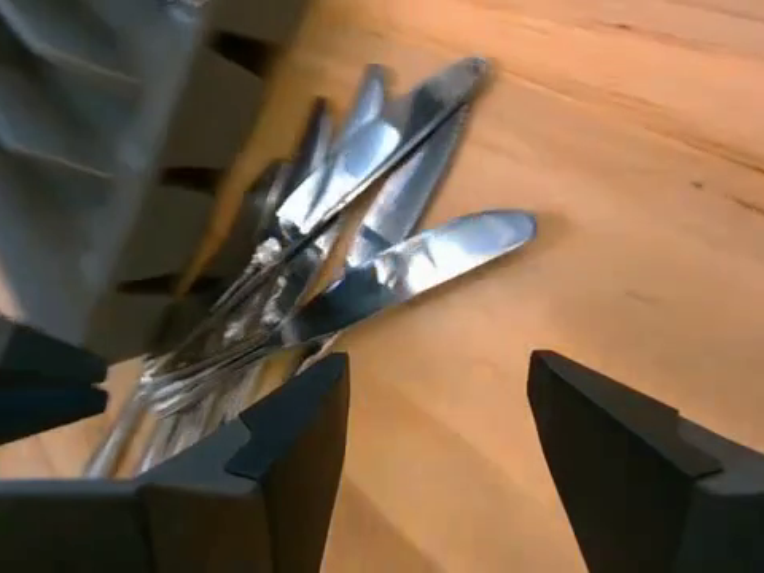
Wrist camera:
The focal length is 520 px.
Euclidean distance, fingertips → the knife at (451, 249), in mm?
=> 61 mm
